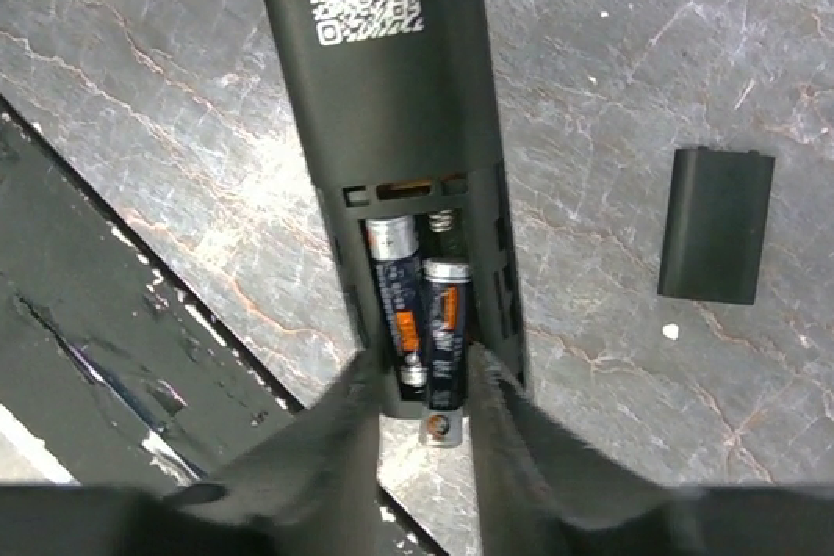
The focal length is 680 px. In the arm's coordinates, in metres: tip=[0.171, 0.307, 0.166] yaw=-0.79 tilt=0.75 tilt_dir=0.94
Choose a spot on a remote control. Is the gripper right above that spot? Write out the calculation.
Remote control: pixel (390, 111)
Spot straight below the gripper: (425, 362)
Error right in the picture ≈ -0.004 m
Error up in the picture ≈ 0.052 m
Picture right, in the arm's axes = (cos(yaw), sin(yaw)) = (cos(-0.79), sin(-0.79)) = (0.704, -0.710)
Picture up, in the arm's axes = (-sin(yaw), cos(yaw)) = (0.710, 0.704)
Move = error right × picture right + error up × picture up = -0.004 × (0.704, -0.710) + 0.052 × (0.710, 0.704) = (0.034, 0.039) m
Goal = tip + move = (0.171, 0.307) + (0.034, 0.039) = (0.205, 0.346) m
Length of the move = √(0.034² + 0.039²) = 0.052 m
Lined up (within 0.02 m)? 0.052 ≥ 0.02, so no
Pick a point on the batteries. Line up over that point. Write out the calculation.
Batteries: pixel (446, 331)
Spot straight below the gripper: (425, 362)
Error right in the picture ≈ 0.005 m
Error up in the picture ≈ 0.008 m
Picture right, in the arm's axes = (cos(yaw), sin(yaw)) = (cos(-0.79), sin(-0.79)) = (0.704, -0.710)
Picture up, in the arm's axes = (-sin(yaw), cos(yaw)) = (0.710, 0.704)
Move = error right × picture right + error up × picture up = 0.005 × (0.704, -0.710) + 0.008 × (0.710, 0.704) = (0.009, 0.002) m
Goal = tip + move = (0.171, 0.307) + (0.009, 0.002) = (0.180, 0.309) m
Length of the move = √(0.009² + 0.002²) = 0.009 m
Lined up already (within 0.02 m)? 0.009 < 0.02, so yes
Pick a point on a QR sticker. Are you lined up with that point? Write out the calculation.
QR sticker: pixel (363, 14)
Spot straight below the gripper: (425, 362)
Error right in the picture ≈ -0.007 m
Error up in the picture ≈ 0.067 m
Picture right, in the arm's axes = (cos(yaw), sin(yaw)) = (cos(-0.79), sin(-0.79)) = (0.704, -0.710)
Picture up, in the arm's axes = (-sin(yaw), cos(yaw)) = (0.710, 0.704)
Move = error right × picture right + error up × picture up = -0.007 × (0.704, -0.710) + 0.067 × (0.710, 0.704) = (0.043, 0.052) m
Goal = tip + move = (0.171, 0.307) + (0.043, 0.052) = (0.214, 0.359) m
Length of the move = √(0.043² + 0.052²) = 0.067 m
Lined up (within 0.02 m)? 0.067 ≥ 0.02, so no
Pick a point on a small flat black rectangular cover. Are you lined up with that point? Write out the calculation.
Small flat black rectangular cover: pixel (715, 226)
Spot straight below the gripper: (425, 362)
Error right in the picture ≈ 0.098 m
Error up in the picture ≈ 0.022 m
Picture right, in the arm's axes = (cos(yaw), sin(yaw)) = (cos(-0.79), sin(-0.79)) = (0.704, -0.710)
Picture up, in the arm's axes = (-sin(yaw), cos(yaw)) = (0.710, 0.704)
Move = error right × picture right + error up × picture up = 0.098 × (0.704, -0.710) + 0.022 × (0.710, 0.704) = (0.085, -0.054) m
Goal = tip + move = (0.171, 0.307) + (0.085, -0.054) = (0.256, 0.253) m
Length of the move = √(0.085² + (-0.054)²) = 0.101 m
Lined up (within 0.02 m)? 0.101 ≥ 0.02, so no
